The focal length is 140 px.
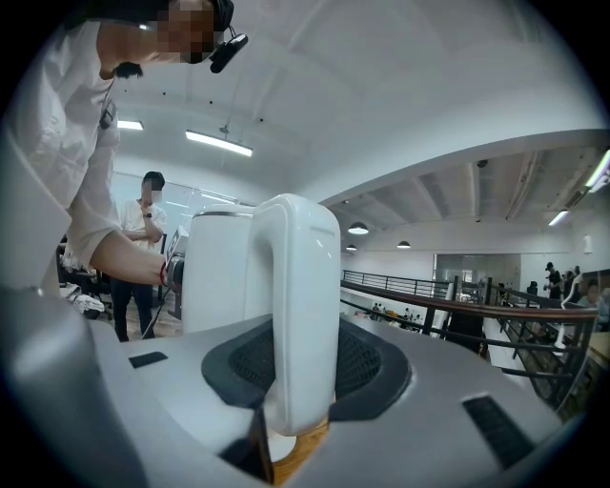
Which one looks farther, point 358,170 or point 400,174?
point 358,170

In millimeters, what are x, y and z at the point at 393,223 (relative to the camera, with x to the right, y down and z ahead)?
(4014, -861, 5915)

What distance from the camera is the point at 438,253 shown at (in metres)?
4.595

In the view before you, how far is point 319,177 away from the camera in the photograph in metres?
2.512

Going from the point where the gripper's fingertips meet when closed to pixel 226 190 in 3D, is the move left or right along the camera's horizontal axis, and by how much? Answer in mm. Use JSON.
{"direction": "left", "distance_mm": 1871}

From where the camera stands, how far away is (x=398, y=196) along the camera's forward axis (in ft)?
13.181

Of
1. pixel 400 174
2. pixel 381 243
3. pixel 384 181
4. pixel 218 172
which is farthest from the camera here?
pixel 381 243

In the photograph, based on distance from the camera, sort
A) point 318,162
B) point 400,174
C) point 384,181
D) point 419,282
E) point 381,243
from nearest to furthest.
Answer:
point 400,174 < point 384,181 < point 318,162 < point 419,282 < point 381,243

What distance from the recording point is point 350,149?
6.306 feet

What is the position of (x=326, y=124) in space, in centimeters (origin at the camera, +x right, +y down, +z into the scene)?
(42.7, -231.5, 234.5)

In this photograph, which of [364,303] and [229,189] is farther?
[364,303]

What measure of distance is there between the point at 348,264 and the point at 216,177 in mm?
7520

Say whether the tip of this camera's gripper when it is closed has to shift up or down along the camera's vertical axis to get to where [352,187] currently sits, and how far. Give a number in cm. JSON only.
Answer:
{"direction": "up", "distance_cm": 76.7}

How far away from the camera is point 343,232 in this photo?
23.208 ft

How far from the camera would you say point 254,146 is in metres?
2.941

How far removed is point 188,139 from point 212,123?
0.913 meters

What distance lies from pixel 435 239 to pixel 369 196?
140.92 inches

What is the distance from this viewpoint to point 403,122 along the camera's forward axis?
3.872 feet

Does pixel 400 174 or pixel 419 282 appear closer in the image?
pixel 400 174

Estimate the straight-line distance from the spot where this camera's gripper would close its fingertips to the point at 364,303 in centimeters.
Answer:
835.3

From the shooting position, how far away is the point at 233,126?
2361mm

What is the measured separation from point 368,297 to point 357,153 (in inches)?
279.52

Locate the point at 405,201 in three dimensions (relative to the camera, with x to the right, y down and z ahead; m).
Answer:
(3.386, -1.373, 4.169)

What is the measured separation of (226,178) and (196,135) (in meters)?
1.399

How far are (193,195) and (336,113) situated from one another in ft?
11.277

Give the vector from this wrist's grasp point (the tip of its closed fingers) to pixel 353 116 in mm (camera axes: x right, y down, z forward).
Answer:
(841, -2217, 1838)

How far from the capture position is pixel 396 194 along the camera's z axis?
3.957m
